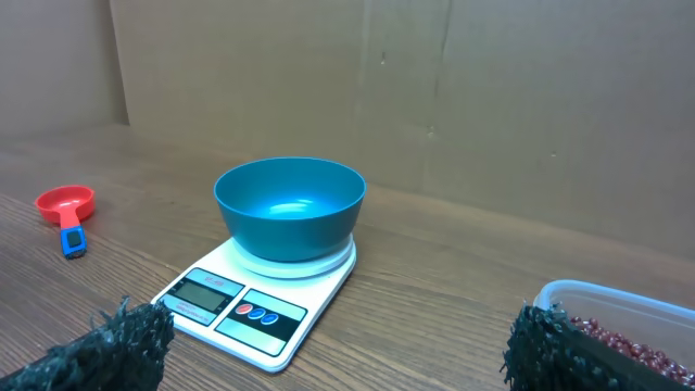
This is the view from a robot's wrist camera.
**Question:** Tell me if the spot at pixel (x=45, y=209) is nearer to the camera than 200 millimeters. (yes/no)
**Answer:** No

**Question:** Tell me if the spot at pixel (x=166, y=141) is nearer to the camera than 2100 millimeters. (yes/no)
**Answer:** Yes

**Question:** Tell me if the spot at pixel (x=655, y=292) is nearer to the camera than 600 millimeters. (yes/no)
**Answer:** Yes

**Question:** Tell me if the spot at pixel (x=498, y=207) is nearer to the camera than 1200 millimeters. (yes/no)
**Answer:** Yes

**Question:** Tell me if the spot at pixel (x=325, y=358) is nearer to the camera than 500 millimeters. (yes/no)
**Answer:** Yes

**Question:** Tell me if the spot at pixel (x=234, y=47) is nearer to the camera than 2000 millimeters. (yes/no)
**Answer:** Yes

